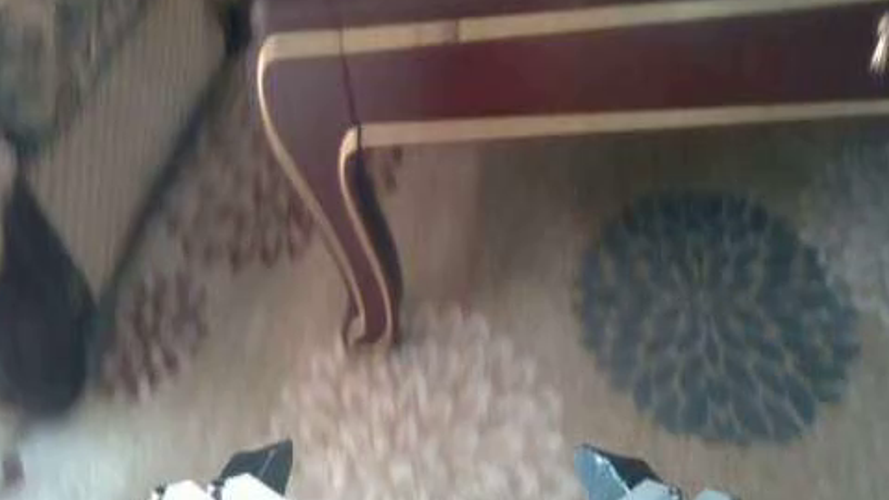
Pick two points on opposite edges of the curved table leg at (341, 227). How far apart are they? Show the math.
Real size ≈ 35.7 cm
Edges: (292, 60), (375, 343)
Size in the image = sqrt((375 - 292)^2 + (343 - 60)^2) = 295 px
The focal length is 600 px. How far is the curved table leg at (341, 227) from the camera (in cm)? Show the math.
Depth = focal length * real size / size in the image = 600 * 35.7 / 295 = 72.6 cm
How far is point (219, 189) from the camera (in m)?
1.214
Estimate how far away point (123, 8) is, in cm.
101.1
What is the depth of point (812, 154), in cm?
97.9
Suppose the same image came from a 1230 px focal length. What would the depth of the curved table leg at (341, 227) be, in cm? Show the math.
Depth = focal length * real size / size in the image = 1230 * 35.7 / 295 = 148.9 cm
